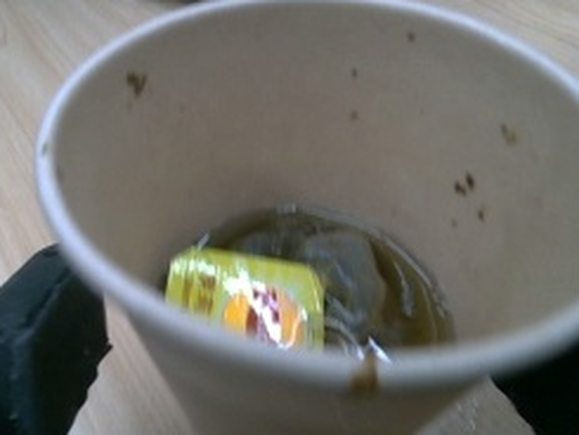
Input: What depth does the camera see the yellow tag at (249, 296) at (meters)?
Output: 0.097 meters
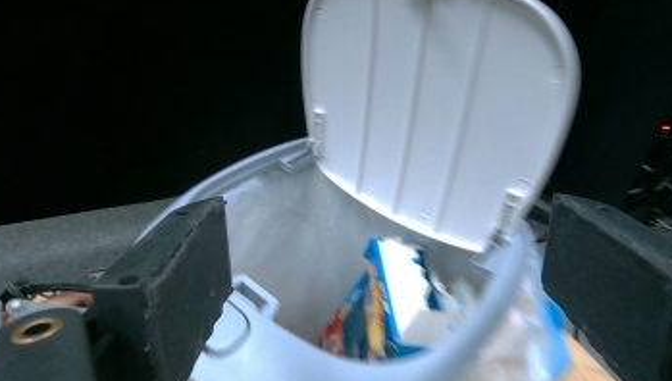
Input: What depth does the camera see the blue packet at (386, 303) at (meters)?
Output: 0.274 meters
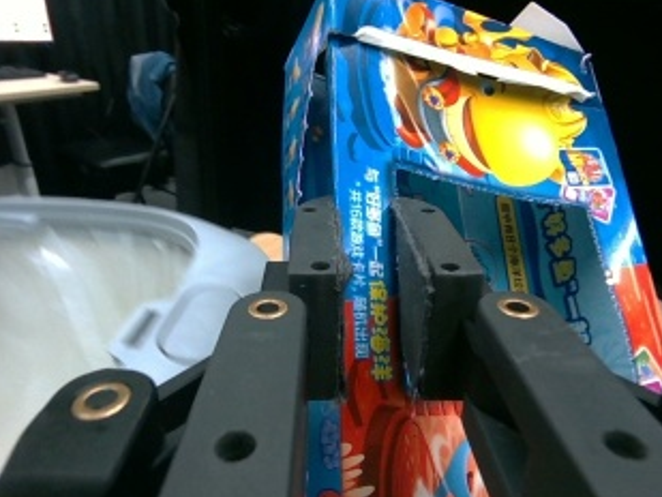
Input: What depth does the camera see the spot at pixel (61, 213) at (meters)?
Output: 0.237 meters
